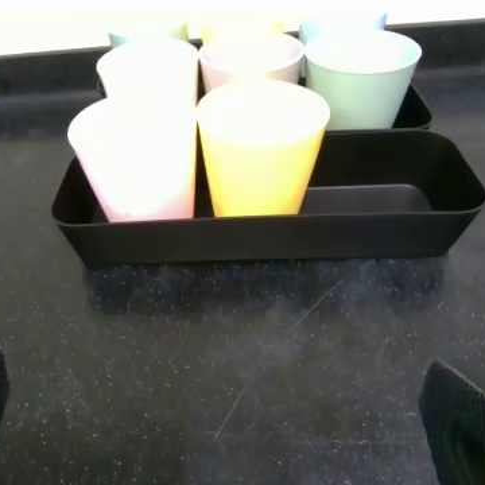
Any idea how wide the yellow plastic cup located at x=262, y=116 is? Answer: 6.5 cm.
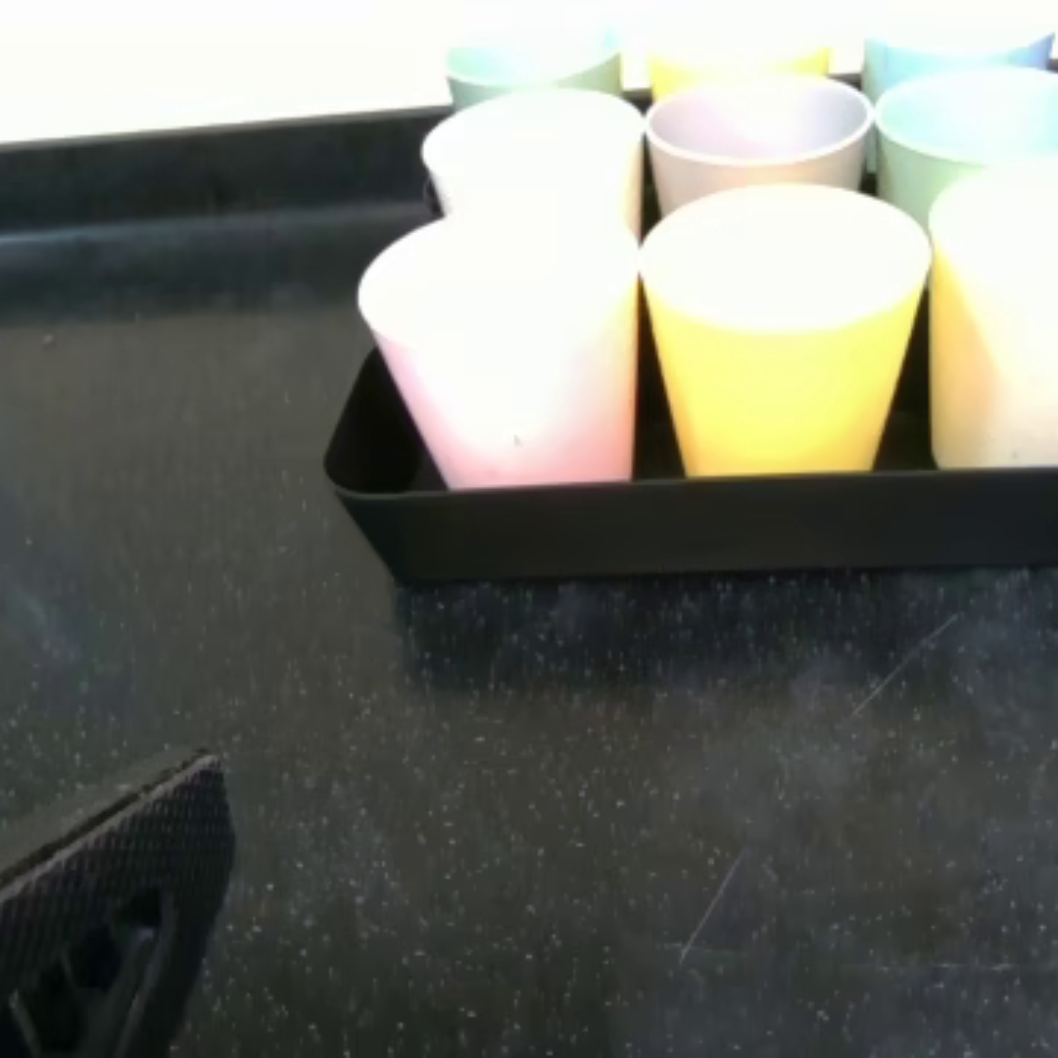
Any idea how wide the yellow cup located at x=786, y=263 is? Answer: 6.7 cm.
